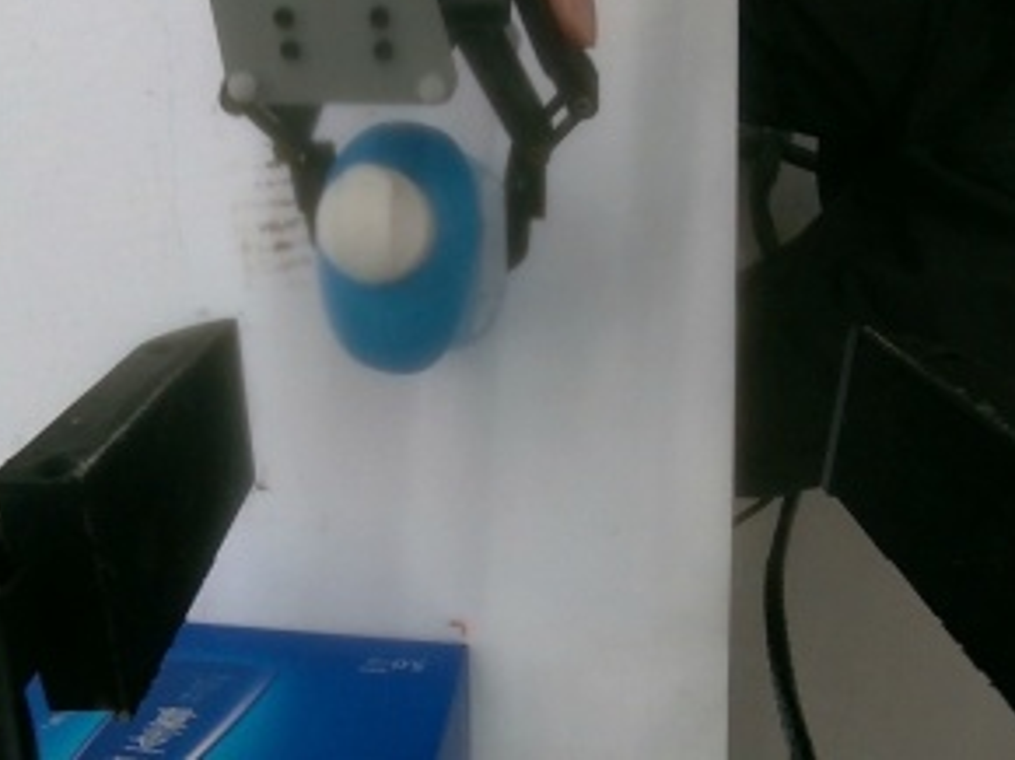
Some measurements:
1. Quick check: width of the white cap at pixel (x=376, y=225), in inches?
1.3 in
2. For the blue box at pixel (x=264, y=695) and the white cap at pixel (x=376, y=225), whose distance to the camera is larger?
The blue box
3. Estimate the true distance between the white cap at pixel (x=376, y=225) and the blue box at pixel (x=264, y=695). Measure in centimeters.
27.1 cm
